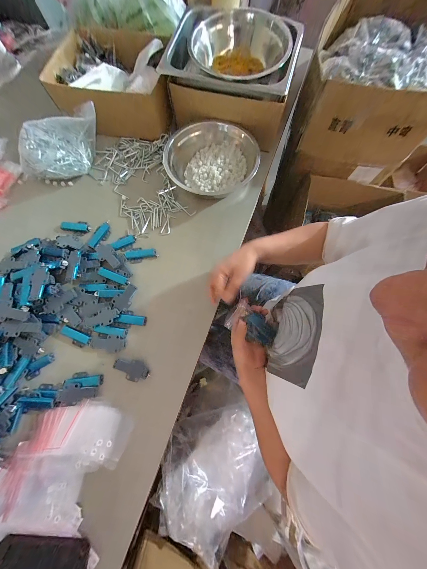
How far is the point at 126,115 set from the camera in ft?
1.750

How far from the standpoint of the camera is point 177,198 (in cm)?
53.0

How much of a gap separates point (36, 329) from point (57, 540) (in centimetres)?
40.1

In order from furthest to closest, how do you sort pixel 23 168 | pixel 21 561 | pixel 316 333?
pixel 23 168 > pixel 21 561 > pixel 316 333

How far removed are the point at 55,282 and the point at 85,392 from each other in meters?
0.262

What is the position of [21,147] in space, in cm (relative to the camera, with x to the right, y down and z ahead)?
(-51.8, -37.0, 49.5)

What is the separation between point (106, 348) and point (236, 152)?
2.052 feet

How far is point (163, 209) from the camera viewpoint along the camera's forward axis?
0.522 metres

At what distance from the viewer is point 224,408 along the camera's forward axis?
0.720 meters

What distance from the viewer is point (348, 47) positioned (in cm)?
50.9

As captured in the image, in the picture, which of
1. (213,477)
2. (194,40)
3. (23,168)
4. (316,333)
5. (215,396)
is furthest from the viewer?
(215,396)

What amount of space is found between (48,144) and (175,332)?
2.019 ft

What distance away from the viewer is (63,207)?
53.8 cm

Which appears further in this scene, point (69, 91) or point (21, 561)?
point (69, 91)

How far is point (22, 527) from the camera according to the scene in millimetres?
341

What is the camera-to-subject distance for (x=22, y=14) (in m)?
0.917

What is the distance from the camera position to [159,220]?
51.9cm

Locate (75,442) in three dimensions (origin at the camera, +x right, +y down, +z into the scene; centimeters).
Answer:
(-27.8, 32.0, 37.1)

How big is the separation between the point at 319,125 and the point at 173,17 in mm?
575

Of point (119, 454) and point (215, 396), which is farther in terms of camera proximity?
point (215, 396)

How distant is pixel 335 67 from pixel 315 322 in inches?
27.18

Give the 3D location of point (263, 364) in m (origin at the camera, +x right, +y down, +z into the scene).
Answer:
(0.105, 0.167, 0.386)

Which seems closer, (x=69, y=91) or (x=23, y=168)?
(x=69, y=91)
